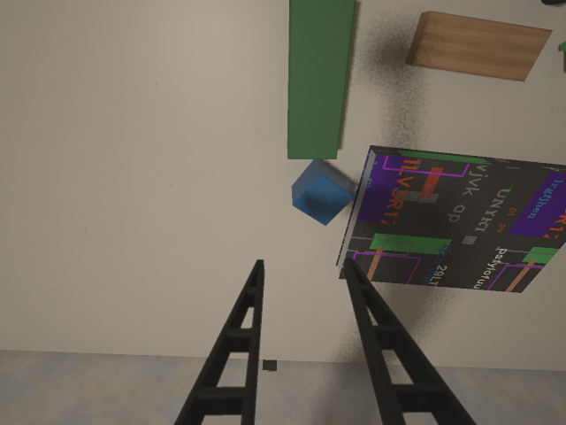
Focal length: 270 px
1. gripper to the block at (476, 46): go left or go right?
Right, that's it.
2. What's the approach distance from the fingertips to the book at (455, 220)?
12.7 centimetres more.
3. Along the gripper's pointing direction, would the block at (317, 75) lie beyond a 7 centimetres advance? Return a boolean.
True
